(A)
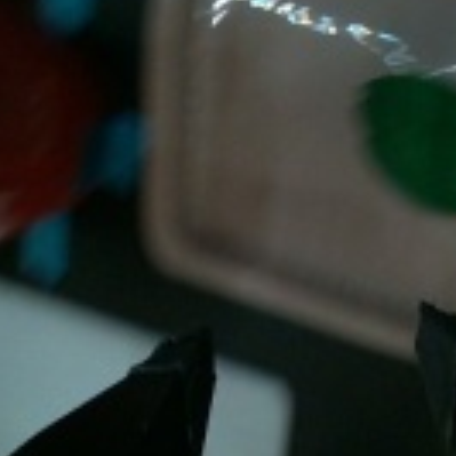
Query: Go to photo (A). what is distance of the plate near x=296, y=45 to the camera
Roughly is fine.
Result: 28 cm.
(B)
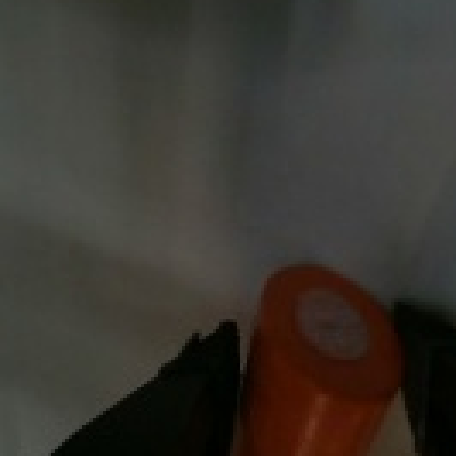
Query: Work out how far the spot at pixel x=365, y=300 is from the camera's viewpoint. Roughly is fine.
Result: 14 cm.
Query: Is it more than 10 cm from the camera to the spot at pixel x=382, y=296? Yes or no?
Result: Yes.
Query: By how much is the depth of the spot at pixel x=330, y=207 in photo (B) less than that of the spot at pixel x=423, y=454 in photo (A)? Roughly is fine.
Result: 13 cm.
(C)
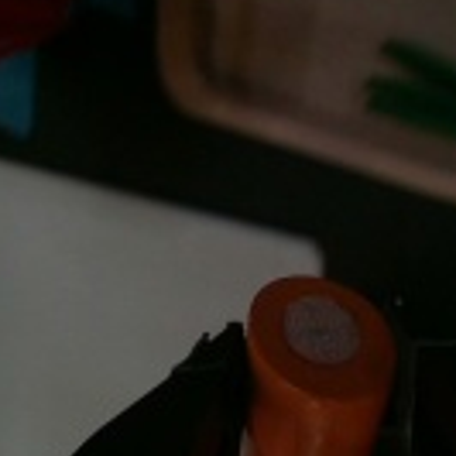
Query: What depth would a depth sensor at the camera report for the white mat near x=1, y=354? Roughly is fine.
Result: 27 cm.
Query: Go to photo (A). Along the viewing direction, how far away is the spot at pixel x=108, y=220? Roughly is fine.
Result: 33 cm.
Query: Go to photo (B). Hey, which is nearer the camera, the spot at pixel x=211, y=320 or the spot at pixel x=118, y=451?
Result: The spot at pixel x=118, y=451.
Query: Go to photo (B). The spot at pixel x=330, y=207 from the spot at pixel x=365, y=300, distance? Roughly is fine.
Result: 2 cm.
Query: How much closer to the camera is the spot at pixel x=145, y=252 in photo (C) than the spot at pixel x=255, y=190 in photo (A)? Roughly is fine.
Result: 4 cm.
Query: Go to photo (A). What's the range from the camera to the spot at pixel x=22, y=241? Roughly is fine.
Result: 36 cm.
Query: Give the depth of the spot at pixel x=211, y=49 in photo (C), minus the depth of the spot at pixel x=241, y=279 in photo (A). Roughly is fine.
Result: -6 cm.
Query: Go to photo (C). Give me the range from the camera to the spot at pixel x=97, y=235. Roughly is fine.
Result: 25 cm.
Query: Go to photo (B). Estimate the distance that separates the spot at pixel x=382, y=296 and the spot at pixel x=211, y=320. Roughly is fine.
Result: 5 cm.
